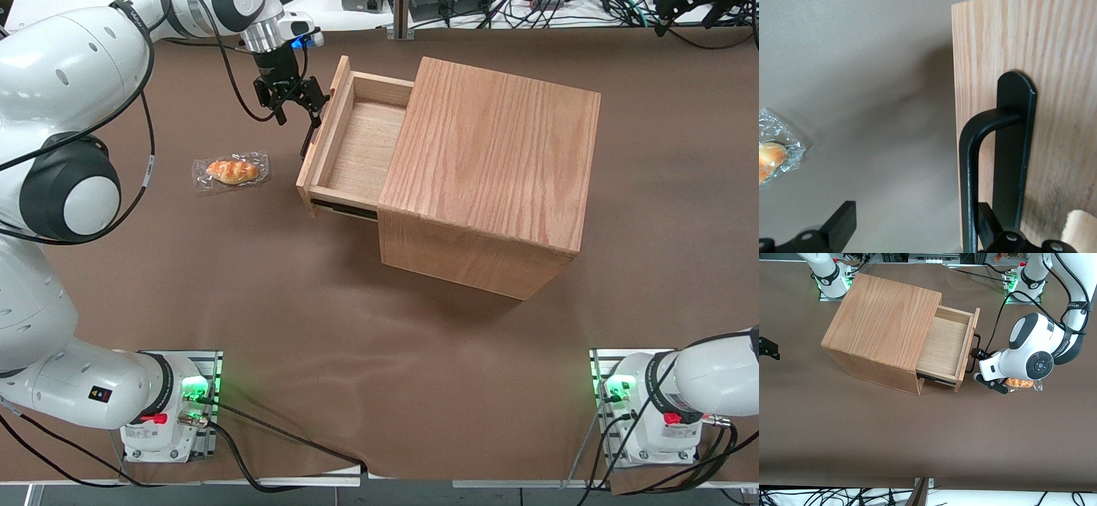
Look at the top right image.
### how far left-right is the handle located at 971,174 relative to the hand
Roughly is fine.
Right by 4 centimetres

